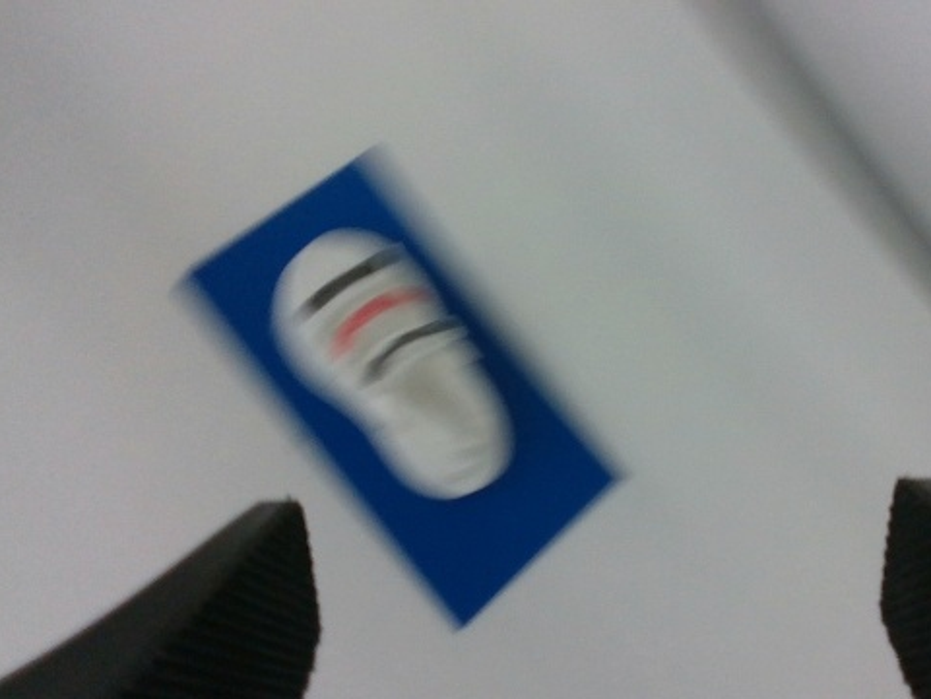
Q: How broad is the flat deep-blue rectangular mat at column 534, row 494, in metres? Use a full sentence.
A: The flat deep-blue rectangular mat at column 534, row 494 is approximately 0.092 m in width.
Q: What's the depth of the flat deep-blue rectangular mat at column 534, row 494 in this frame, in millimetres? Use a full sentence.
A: The distance between the lens and the flat deep-blue rectangular mat at column 534, row 494 is 385 mm.
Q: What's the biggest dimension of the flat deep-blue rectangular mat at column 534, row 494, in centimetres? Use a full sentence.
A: In the real world, the longest dimension of the flat deep-blue rectangular mat at column 534, row 494 is about 18.6 cm.
